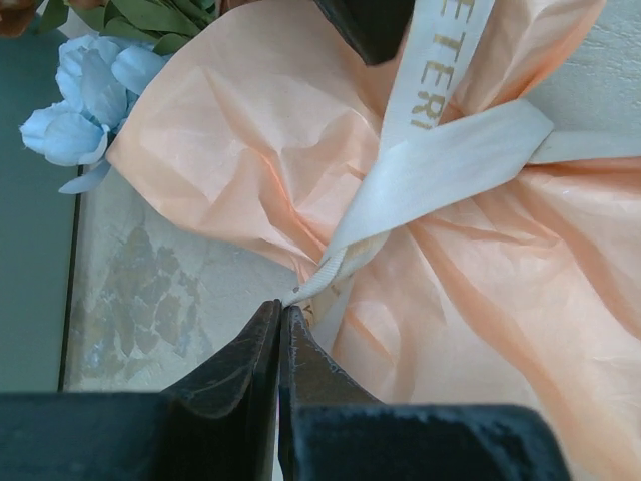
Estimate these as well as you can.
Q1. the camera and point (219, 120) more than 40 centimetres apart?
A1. no

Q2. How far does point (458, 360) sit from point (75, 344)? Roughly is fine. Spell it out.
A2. twenty-five centimetres

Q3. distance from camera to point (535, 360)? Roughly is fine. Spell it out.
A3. sixteen centimetres

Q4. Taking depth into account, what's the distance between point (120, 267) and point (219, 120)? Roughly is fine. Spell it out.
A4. fifteen centimetres

